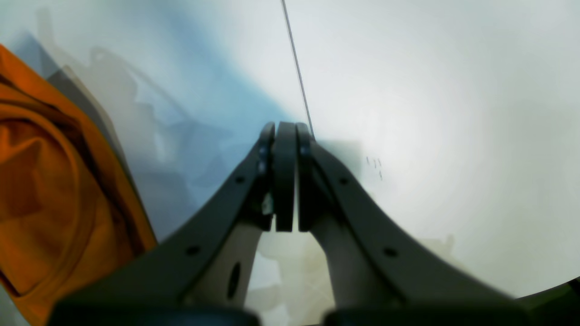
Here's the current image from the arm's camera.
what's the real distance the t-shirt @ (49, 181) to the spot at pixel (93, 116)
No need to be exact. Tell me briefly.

Around 2 in.

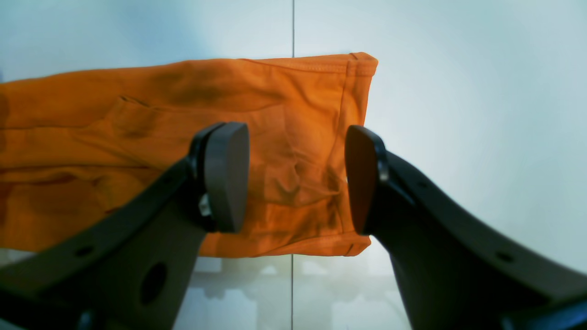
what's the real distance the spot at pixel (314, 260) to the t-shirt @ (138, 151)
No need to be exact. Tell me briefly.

Around 6 in.

